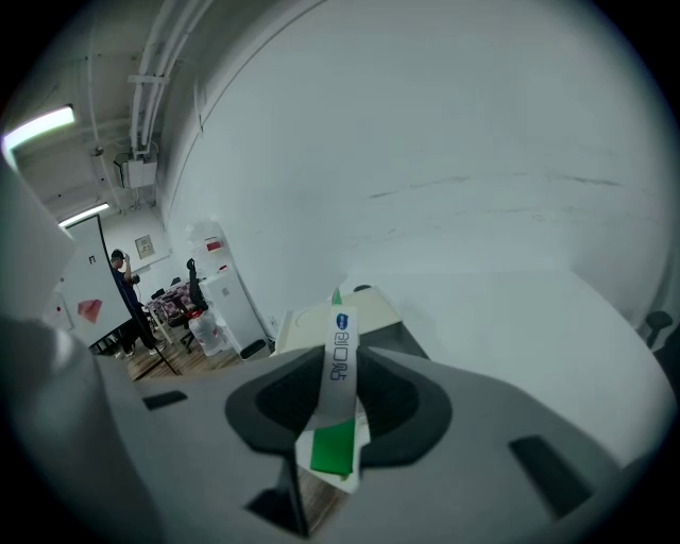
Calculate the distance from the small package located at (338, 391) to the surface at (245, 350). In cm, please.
From the small package located at (338, 391) to the surface at (245, 350) it is 146.8 cm.
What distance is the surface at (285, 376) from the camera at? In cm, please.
From the lens, the surface at (285, 376) is about 6.5 cm away.
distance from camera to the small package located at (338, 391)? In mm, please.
The camera sees the small package located at (338, 391) at a depth of 88 mm.
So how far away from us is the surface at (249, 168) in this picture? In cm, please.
The estimated depth of the surface at (249, 168) from the camera is 71.4 cm.
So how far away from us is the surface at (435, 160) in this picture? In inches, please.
The depth of the surface at (435, 160) is 14.3 in.
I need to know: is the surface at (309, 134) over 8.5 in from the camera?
Yes
